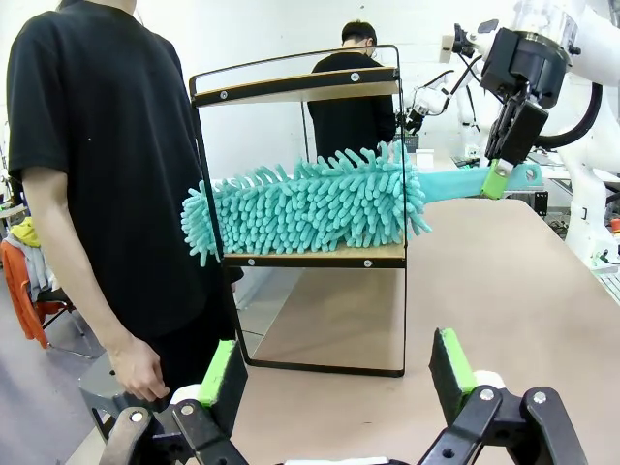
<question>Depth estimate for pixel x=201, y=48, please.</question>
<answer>~181.9 cm.</answer>
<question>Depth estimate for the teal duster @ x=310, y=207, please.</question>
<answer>~33.5 cm.</answer>
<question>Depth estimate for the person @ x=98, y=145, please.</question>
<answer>~41.9 cm.</answer>
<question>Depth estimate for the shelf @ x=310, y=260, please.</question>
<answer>~36.2 cm.</answer>
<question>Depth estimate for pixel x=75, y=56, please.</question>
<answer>~35.6 cm.</answer>
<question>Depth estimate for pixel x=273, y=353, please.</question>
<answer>~47.1 cm.</answer>
